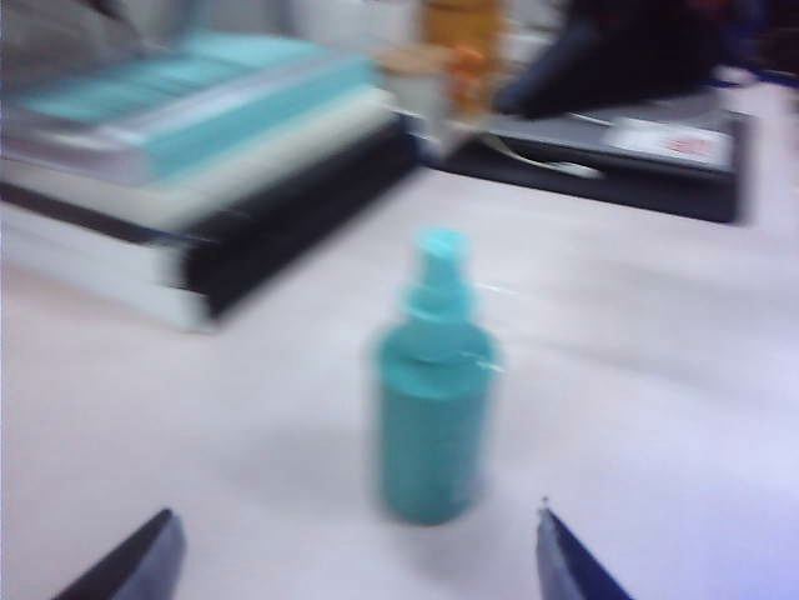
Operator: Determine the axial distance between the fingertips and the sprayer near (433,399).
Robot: 0.08 meters
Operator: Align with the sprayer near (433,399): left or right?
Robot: right
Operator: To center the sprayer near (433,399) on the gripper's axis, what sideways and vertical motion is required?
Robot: right 0.02 meters; down 0.03 meters
